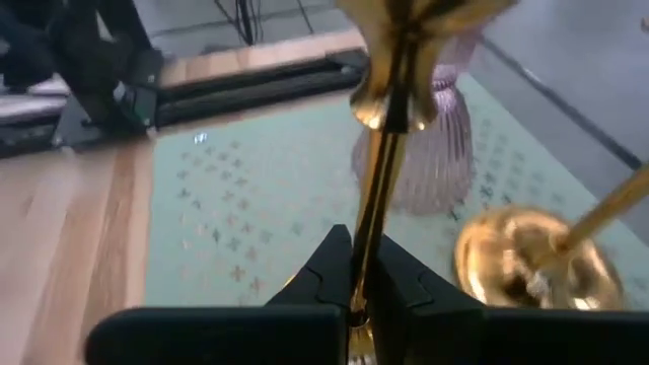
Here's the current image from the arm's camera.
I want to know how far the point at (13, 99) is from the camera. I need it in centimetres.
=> 47.0 cm
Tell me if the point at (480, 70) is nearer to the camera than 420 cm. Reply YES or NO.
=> YES
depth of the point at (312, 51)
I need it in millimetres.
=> 543 mm
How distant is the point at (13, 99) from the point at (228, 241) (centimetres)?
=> 53.3 cm
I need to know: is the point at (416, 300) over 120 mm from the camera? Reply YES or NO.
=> NO
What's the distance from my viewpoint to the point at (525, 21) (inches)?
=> 87.5 in
